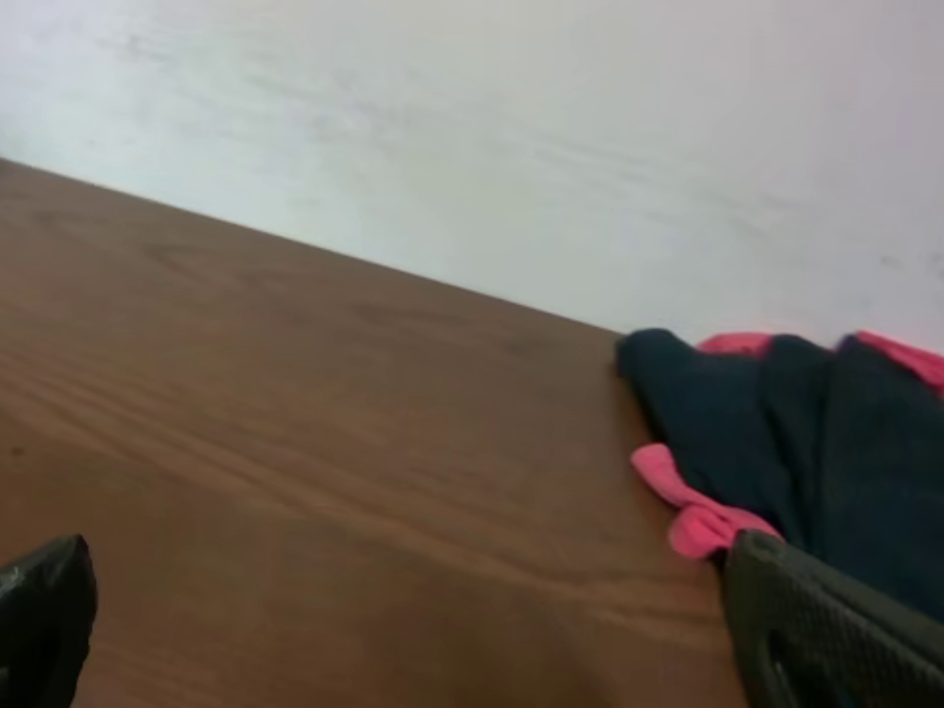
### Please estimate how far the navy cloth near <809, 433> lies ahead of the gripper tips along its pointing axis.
Looks like 29.4 cm.

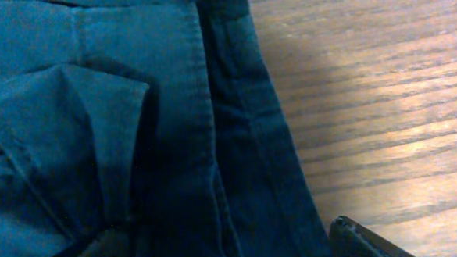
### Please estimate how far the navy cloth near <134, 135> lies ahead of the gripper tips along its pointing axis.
Looks like 1.5 cm.

